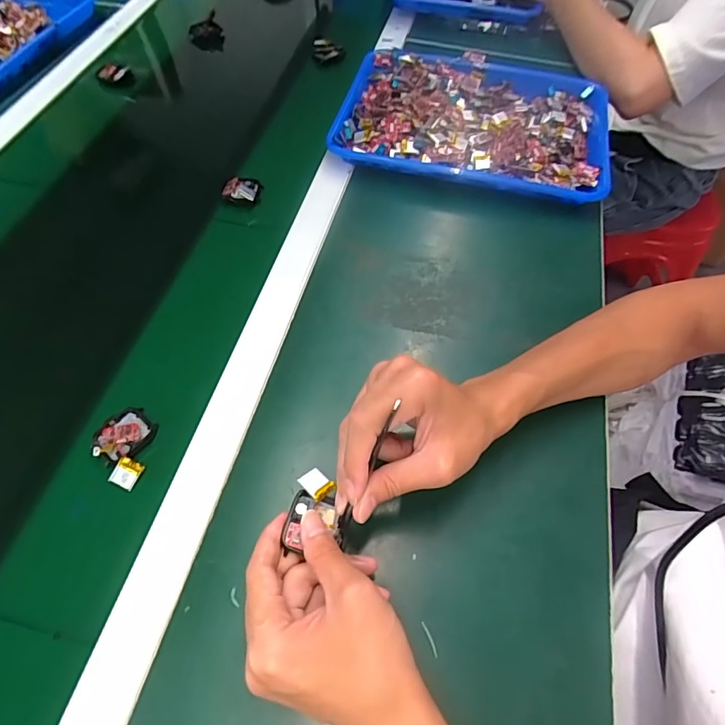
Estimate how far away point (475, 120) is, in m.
0.59
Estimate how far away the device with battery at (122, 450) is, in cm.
38.8
